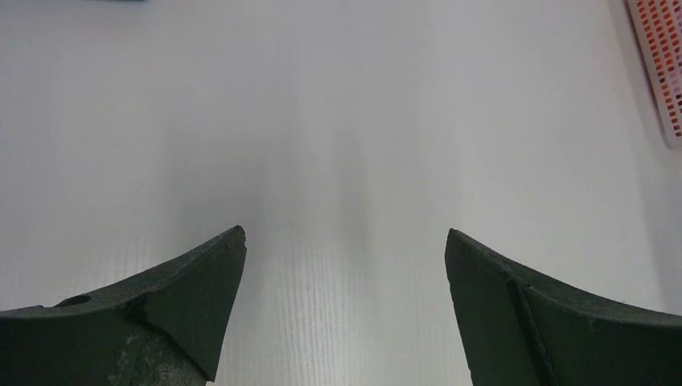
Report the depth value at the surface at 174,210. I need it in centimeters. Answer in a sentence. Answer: The distance between the lens and the surface at 174,210 is 23.7 centimeters.
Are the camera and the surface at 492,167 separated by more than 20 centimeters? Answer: yes
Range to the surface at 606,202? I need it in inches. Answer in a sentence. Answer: The camera sees the surface at 606,202 at a depth of 17.0 inches.
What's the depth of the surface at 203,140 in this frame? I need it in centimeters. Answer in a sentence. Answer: The distance from the camera to the surface at 203,140 is 25.3 centimeters.
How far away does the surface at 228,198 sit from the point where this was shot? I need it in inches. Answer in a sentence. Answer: The estimated depth of the surface at 228,198 from the camera is 9.9 inches.
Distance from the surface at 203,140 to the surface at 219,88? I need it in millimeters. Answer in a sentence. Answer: Taking depth into account, the surface at 219,88 and the surface at 203,140 are 44 millimeters apart.
